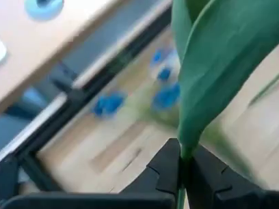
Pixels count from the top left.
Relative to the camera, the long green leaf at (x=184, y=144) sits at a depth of 9 cm.
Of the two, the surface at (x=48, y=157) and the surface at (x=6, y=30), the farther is the surface at (x=6, y=30).
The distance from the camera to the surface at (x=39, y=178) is 33 cm.
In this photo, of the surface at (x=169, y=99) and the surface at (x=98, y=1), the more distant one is the surface at (x=98, y=1).
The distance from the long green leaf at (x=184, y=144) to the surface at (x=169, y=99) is 26 cm.
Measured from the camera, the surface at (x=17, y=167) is 34 cm away.
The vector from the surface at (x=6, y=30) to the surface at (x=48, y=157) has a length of 26 cm.
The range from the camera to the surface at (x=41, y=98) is 39 cm.
